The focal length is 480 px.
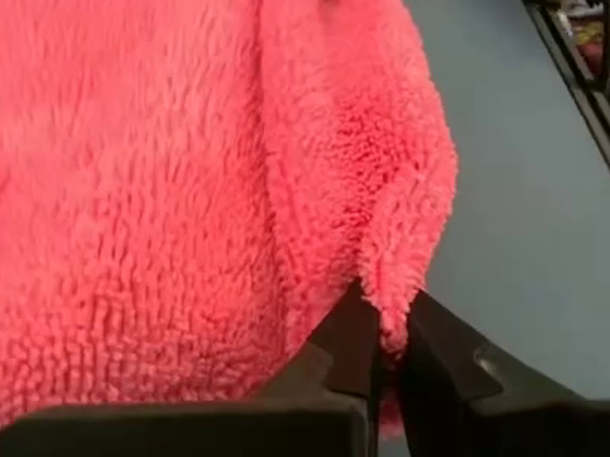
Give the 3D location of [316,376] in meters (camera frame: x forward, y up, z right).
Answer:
(0.065, -0.020, 0.002)

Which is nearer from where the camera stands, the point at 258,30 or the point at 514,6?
the point at 258,30

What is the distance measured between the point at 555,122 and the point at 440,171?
106 mm

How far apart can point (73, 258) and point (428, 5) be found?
16.8 centimetres

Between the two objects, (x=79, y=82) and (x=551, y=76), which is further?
(x=551, y=76)

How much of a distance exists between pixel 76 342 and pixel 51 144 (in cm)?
5.1

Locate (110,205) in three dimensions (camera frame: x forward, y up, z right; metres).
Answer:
(0.114, 0.005, -0.044)

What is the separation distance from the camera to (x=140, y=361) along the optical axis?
104 mm

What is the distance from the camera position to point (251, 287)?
0.373ft

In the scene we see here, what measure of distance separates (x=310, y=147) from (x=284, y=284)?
0.113 feet

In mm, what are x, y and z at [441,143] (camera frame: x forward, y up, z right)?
(113, 21, 33)

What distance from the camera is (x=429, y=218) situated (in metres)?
0.104

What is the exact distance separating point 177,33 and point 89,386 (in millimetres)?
97

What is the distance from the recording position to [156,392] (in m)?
0.104

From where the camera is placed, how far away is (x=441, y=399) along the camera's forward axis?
66 mm

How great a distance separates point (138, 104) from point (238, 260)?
1.98 inches

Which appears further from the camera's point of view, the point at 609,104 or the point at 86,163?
the point at 609,104

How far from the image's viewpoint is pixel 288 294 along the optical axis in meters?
0.110

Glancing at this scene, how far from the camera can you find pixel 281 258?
4.45 inches

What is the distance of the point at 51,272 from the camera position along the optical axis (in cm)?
10.6

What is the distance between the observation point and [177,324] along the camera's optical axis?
0.107 m
